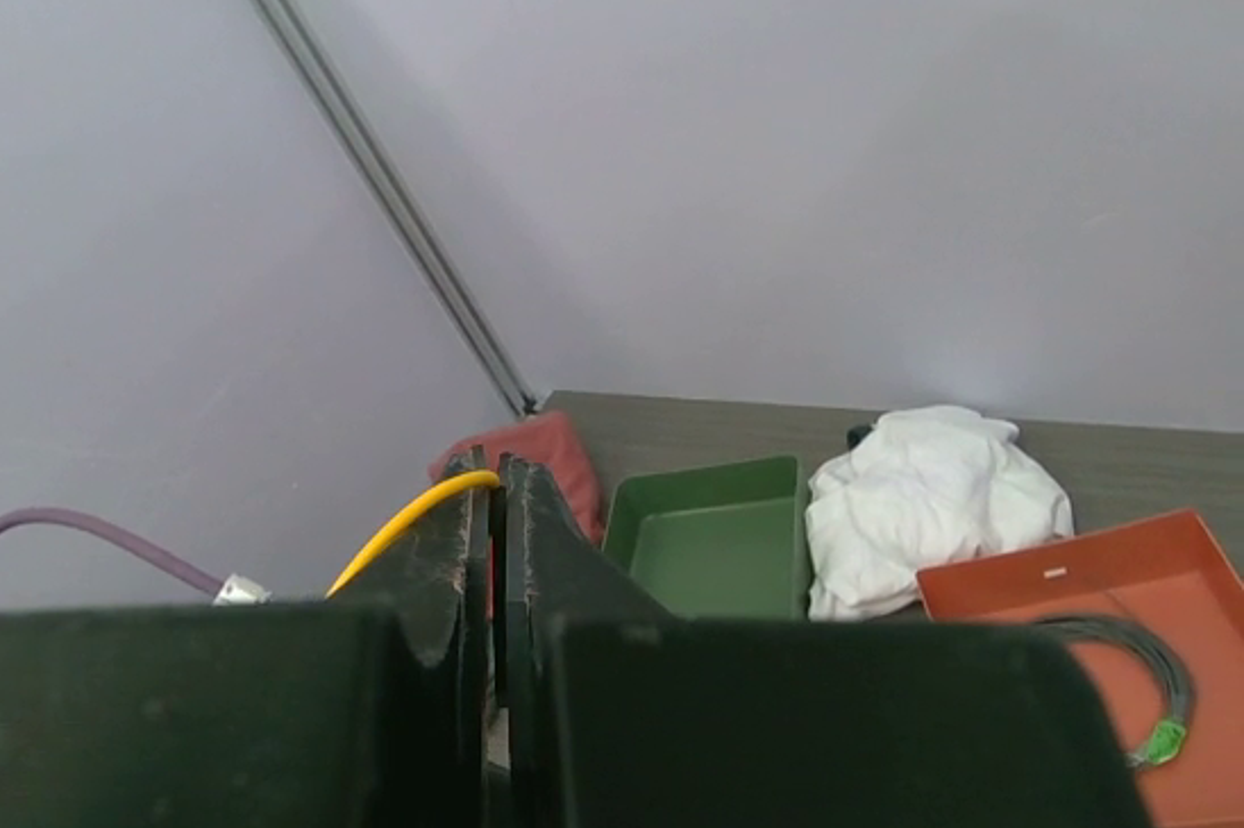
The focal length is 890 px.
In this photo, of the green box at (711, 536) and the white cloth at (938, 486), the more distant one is the green box.
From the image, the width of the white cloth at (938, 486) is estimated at 186 millimetres.
